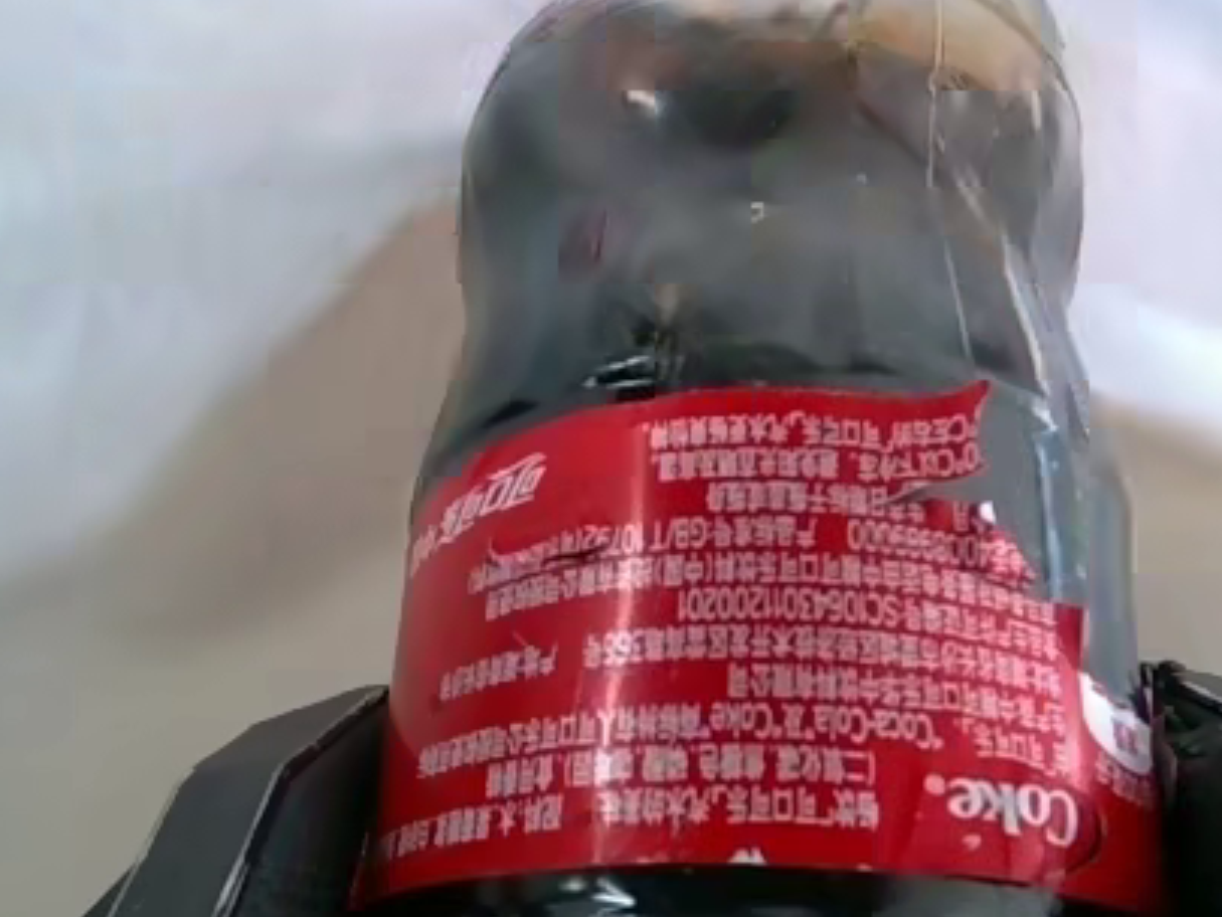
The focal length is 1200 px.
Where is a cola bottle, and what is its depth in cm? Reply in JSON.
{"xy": [758, 900], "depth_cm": 6.5}
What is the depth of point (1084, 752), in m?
0.073
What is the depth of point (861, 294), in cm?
8.2
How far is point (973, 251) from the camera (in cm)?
9.0
